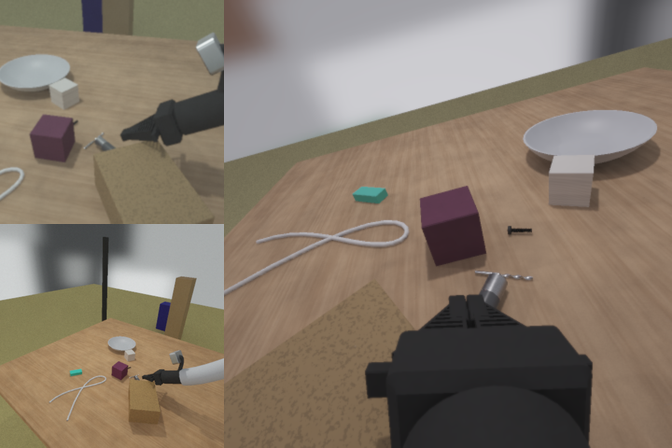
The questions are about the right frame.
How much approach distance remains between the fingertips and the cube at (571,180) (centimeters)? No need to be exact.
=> 13 cm.
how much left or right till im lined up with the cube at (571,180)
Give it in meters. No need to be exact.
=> Right 0.12 m.
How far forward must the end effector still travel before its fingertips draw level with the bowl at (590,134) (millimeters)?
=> 276 mm.
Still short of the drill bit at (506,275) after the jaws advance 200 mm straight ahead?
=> No.
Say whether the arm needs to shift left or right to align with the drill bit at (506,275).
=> Right.
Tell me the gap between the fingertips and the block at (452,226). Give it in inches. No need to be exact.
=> 4 in.
